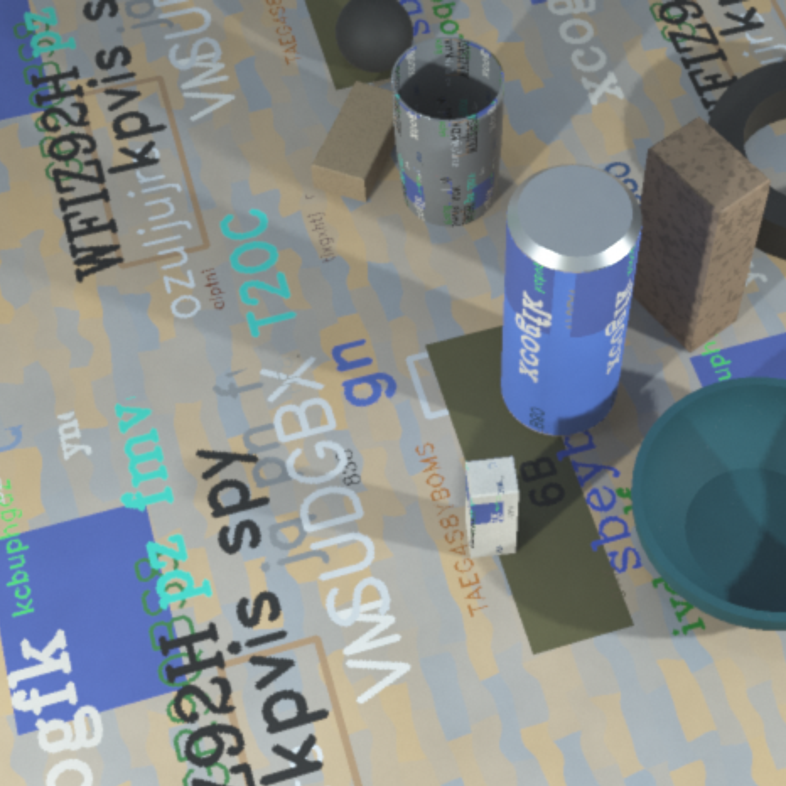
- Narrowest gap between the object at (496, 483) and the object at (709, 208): 4.8 inches
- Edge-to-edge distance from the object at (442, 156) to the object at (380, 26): 1.9 inches
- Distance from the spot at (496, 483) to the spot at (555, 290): 3.3 inches
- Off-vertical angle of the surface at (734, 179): 90°
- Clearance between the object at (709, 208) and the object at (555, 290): 1.4 inches
